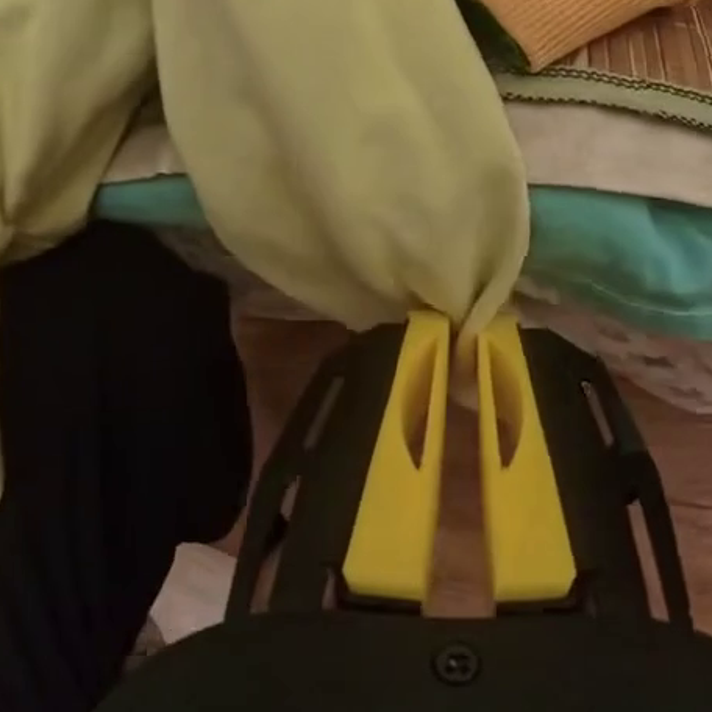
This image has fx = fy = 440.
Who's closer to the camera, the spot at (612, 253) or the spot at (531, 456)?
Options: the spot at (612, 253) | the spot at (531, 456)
the spot at (531, 456)
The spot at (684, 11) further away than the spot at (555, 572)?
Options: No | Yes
Yes
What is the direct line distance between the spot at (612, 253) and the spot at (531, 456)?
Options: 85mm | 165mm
85mm
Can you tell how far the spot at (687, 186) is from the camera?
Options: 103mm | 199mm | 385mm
103mm
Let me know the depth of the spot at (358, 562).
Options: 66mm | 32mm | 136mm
66mm
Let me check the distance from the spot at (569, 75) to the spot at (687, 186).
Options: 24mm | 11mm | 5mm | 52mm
52mm
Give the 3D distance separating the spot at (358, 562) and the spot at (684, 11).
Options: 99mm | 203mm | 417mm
203mm
